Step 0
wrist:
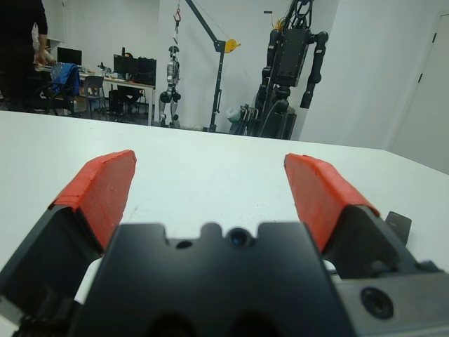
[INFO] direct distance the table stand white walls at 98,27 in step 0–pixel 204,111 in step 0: 195 centimetres
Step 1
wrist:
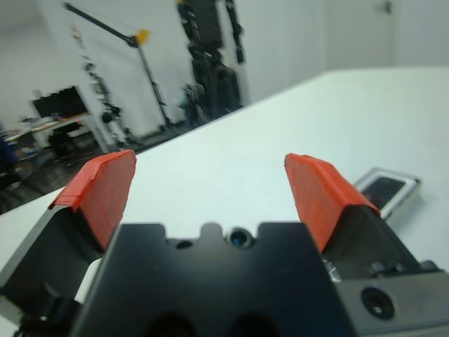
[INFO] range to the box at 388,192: 22 centimetres
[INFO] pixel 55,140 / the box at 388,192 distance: 359 centimetres
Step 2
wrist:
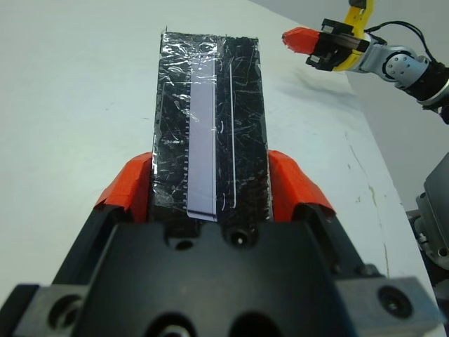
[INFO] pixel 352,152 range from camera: 28 centimetres
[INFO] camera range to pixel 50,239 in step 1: 7 centimetres
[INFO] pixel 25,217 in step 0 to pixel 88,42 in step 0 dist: 394 centimetres
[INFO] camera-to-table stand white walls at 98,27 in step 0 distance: 306 centimetres
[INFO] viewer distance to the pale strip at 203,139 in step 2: 11 centimetres
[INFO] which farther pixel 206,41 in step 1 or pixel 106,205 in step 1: Pixel 206,41 in step 1
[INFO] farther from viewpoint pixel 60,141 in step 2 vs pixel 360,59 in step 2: Pixel 360,59 in step 2
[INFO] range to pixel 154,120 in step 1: 325 centimetres
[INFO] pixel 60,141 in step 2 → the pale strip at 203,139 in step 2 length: 12 centimetres
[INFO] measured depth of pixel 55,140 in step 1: 290 centimetres
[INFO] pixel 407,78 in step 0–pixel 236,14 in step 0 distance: 236 centimetres
